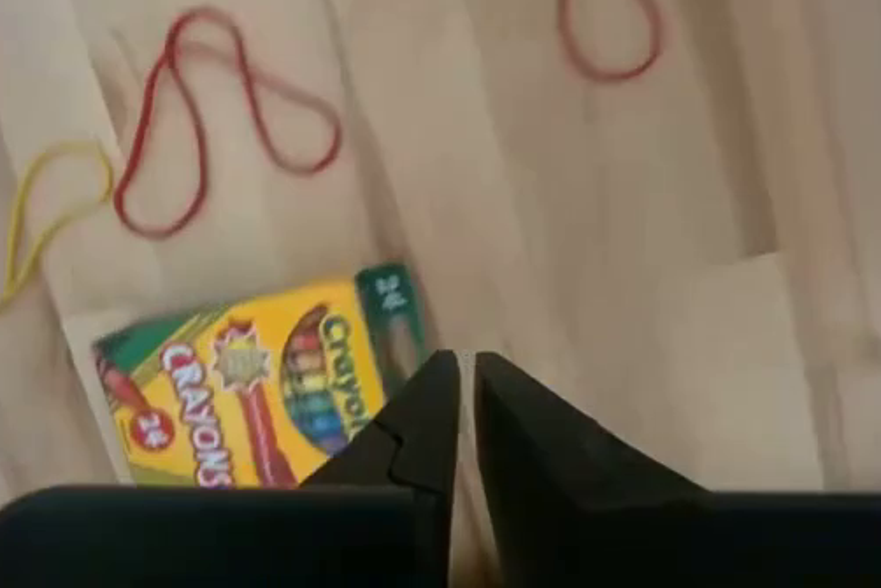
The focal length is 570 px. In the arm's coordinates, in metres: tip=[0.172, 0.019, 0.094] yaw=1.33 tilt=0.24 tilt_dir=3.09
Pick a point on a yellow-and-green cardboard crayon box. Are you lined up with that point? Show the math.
Yellow-and-green cardboard crayon box: pixel (258, 394)
Going straight down, the gripper lands at: (462, 287)
Error right in the picture ≈ -0.071 m
Error up in the picture ≈ -0.033 m
Picture right, in the arm's axes = (cos(yaw), sin(yaw)) = (cos(1.33), sin(1.33)) = (0.238, 0.971)
Picture up, in the arm's axes = (-sin(yaw), cos(yaw)) = (-0.971, 0.238)
Move = error right · picture right + error up · picture up = -0.071 · (0.238, 0.971) + (-0.033) · (-0.971, 0.238) = (0.015, -0.077) m
Goal = tip + move = (0.172, 0.019) + (0.015, -0.077) = (0.187, -0.058) m
Distance to move = √(0.015² + (-0.077)²) = 0.078 m
Lined up (within 0.02 m)? 0.078 ≥ 0.02, so no
